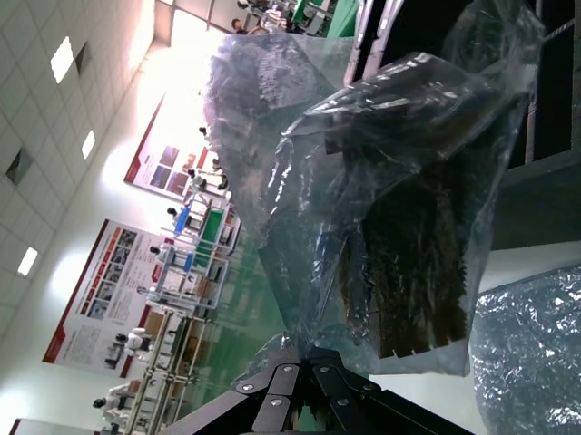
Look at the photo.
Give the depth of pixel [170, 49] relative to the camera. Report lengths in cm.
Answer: 748.4cm.
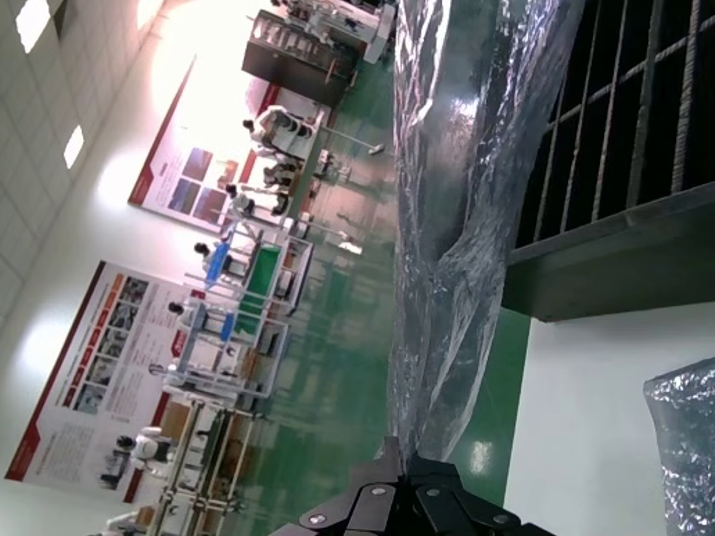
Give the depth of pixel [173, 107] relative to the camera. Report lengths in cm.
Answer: 729.5cm.
